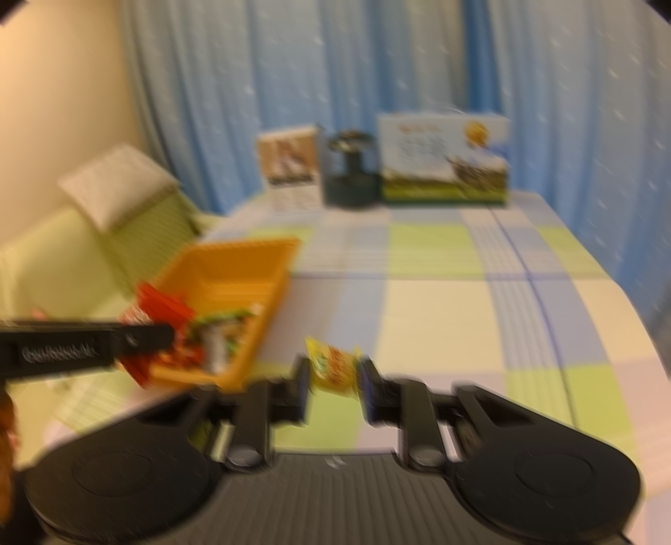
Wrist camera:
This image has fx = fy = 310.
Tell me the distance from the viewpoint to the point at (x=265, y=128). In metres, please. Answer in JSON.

{"estimate_m": 1.038}

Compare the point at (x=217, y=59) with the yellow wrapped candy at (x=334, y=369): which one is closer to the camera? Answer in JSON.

{"estimate": "yellow wrapped candy at (x=334, y=369)"}

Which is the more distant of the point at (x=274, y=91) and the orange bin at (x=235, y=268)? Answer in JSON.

{"estimate": "point at (x=274, y=91)"}

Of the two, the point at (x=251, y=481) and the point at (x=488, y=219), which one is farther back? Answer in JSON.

{"estimate": "point at (x=488, y=219)"}

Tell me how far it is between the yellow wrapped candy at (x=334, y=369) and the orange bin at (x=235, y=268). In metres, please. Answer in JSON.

{"estimate_m": 0.394}

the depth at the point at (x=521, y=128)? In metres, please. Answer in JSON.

{"estimate_m": 0.629}

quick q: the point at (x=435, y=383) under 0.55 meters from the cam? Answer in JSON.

{"estimate": true}

